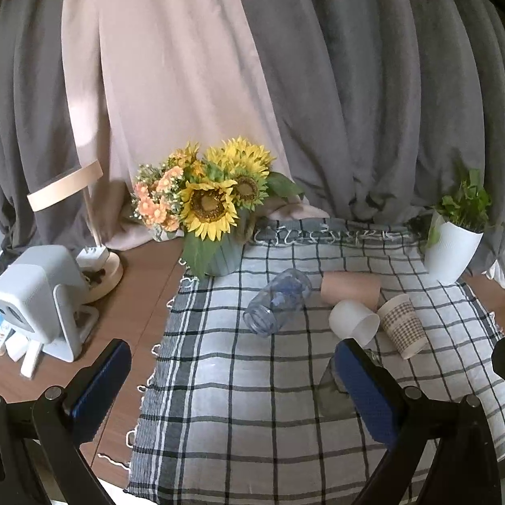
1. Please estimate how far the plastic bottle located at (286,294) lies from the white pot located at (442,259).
39.2cm.
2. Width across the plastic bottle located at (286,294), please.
6.2cm.
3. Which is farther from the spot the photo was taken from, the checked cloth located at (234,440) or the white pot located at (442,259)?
The white pot.
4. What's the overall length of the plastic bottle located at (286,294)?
12.9cm.
